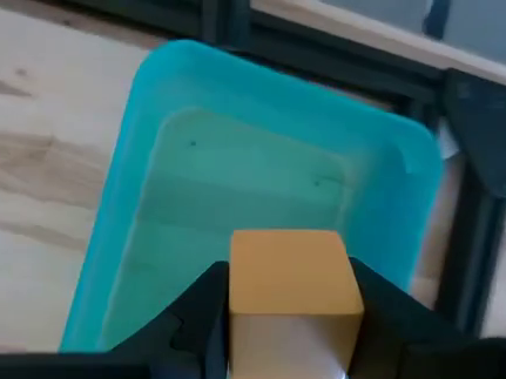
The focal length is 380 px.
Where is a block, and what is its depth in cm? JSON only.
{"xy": [295, 297], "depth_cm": 8.2}
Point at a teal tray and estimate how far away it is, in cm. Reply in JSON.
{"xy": [253, 151], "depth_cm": 21.1}
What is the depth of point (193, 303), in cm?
7.8
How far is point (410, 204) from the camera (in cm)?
18.2
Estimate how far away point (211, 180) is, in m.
0.208
